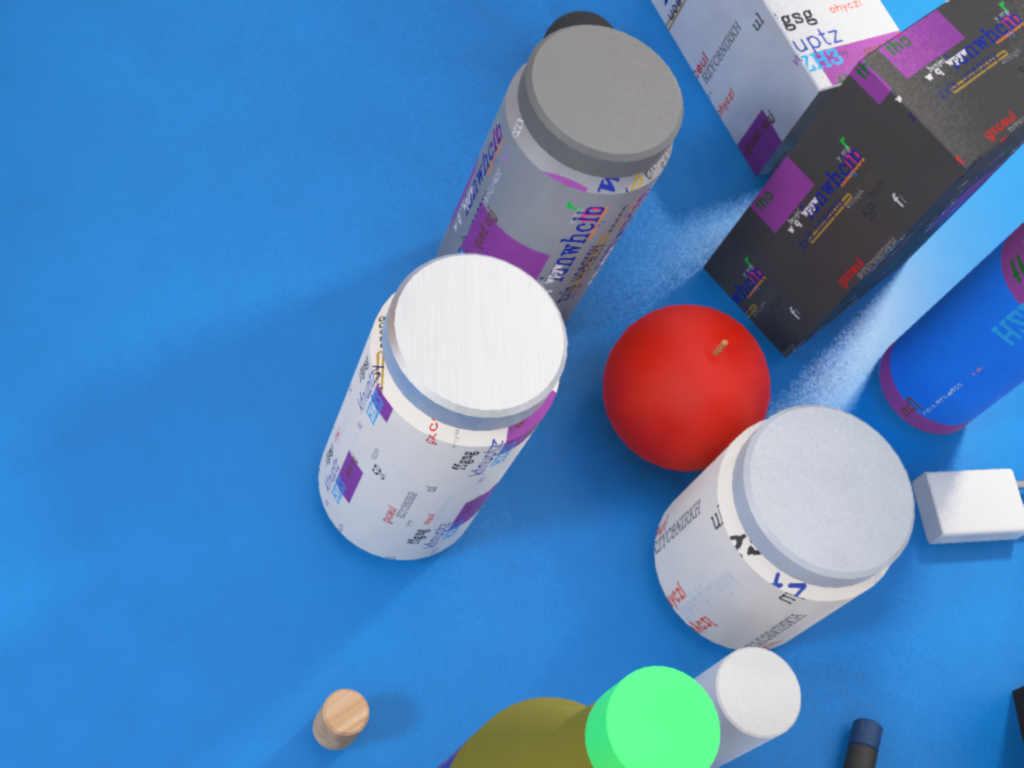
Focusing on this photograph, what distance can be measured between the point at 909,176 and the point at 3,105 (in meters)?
0.395

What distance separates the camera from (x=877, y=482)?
1.873 feet

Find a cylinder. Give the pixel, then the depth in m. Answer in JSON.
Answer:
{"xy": [750, 700], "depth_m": 0.551}

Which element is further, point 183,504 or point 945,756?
point 945,756

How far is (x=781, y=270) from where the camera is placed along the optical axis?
26.51 inches

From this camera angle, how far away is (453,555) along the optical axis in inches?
24.23

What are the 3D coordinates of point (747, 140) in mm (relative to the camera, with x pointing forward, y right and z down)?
(746, 121, -125)

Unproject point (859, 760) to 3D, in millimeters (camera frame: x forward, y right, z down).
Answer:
(611, 146, 158)

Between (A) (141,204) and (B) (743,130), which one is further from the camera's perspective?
(B) (743,130)

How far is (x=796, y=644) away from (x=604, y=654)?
0.090 metres

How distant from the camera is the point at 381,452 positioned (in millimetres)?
525

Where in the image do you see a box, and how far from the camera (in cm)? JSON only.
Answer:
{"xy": [879, 169], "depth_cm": 59.6}

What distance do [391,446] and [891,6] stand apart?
47.4cm

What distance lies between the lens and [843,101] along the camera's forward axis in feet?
1.939

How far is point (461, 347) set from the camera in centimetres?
49.1

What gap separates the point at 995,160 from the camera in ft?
2.061

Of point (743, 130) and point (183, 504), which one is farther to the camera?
point (743, 130)

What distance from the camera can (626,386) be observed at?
61.9cm

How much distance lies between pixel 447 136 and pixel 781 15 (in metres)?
0.171
